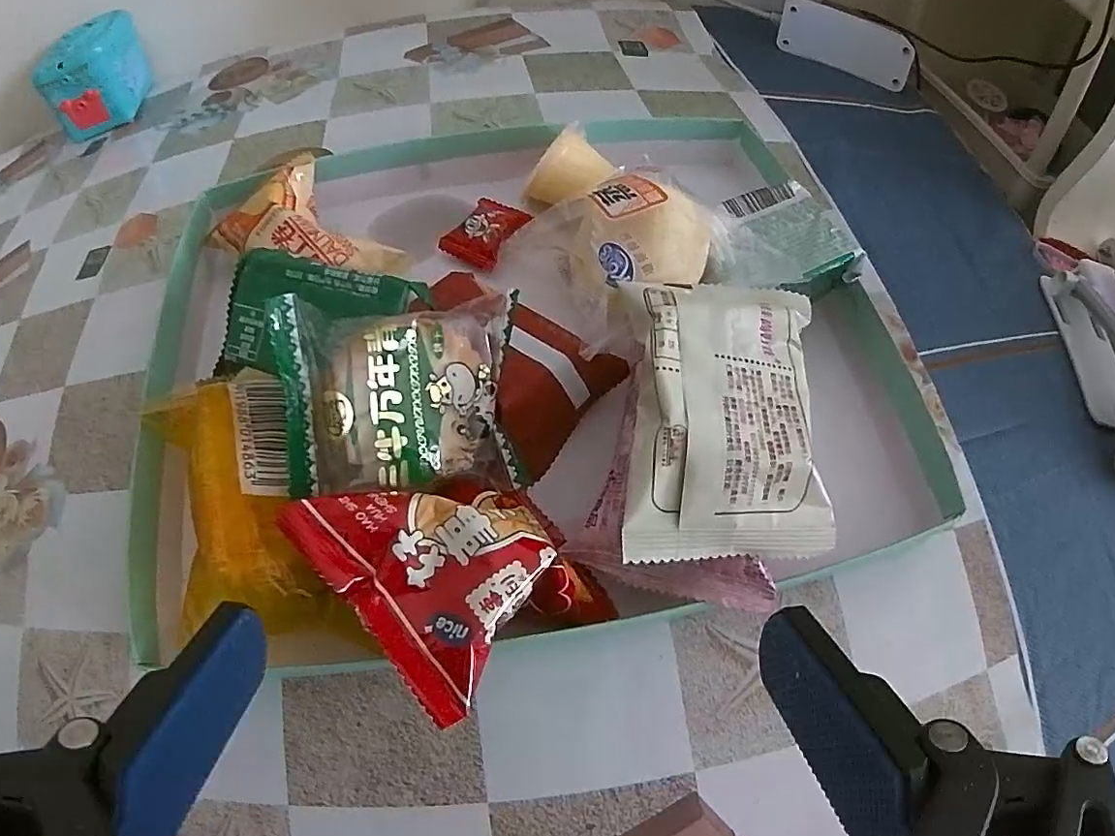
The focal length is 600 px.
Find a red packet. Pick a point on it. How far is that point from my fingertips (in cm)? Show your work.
Where the fingertips would meet: at (512, 596), depth ≈ 12.9 cm
Red packet: at (429, 570), depth ≈ 15.2 cm
Forward = object depth - fingertip depth = 15.2 - 12.9 = 2.3 cm
Right of the fingertips ≈ -2.1 cm
Down from the fingertips ≈ -0.1 cm
Total distance = √(forward² + right² + down²) = √(2.3² + (-2.1)² + (-0.1)²) = 3.1 cm
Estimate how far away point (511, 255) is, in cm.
25.9
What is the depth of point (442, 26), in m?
0.384
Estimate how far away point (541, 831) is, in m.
0.157
